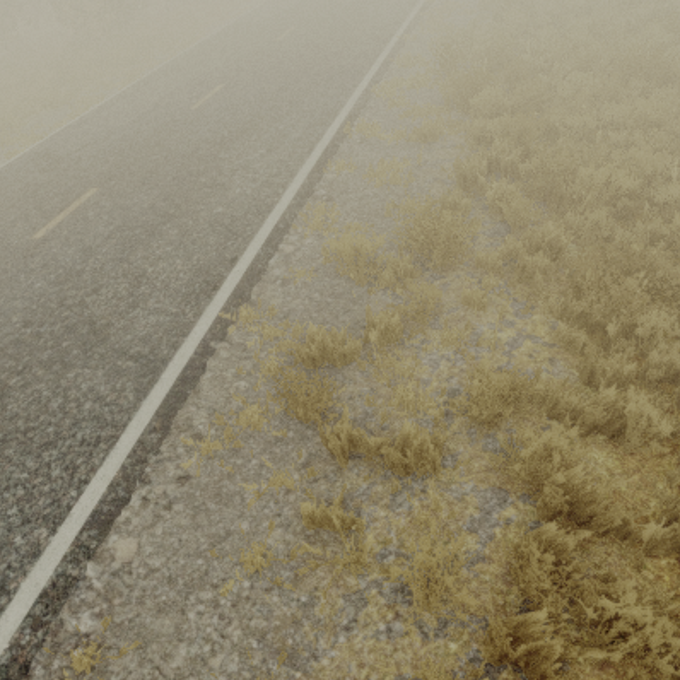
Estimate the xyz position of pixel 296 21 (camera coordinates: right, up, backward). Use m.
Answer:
(-1.55, 10.30, -19.03)

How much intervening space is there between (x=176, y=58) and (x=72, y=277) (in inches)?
528

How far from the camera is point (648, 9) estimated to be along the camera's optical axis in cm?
1393

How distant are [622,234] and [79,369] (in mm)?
6232

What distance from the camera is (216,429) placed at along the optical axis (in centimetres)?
498

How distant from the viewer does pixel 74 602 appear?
3.67 metres

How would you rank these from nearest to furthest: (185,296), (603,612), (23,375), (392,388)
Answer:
(603,612) → (392,388) → (23,375) → (185,296)

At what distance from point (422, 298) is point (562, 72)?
26.5 ft

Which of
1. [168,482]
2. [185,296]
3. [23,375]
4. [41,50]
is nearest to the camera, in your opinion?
[168,482]

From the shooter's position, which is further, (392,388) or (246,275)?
(246,275)

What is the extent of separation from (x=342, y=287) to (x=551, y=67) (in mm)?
8530

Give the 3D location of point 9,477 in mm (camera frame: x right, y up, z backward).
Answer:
(-2925, -1216, -4469)

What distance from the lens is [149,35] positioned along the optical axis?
2137cm

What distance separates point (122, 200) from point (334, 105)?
507 cm

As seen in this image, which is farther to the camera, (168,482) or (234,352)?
(234,352)

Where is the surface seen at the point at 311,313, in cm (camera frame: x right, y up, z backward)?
(-35, 28, -633)

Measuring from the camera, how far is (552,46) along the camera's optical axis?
12.3 metres

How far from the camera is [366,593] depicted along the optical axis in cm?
349

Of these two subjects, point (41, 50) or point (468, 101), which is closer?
point (468, 101)

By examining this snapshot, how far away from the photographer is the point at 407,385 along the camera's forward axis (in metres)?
5.24

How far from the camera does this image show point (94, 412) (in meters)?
5.07

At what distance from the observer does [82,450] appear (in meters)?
4.70

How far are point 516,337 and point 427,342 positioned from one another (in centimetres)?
86
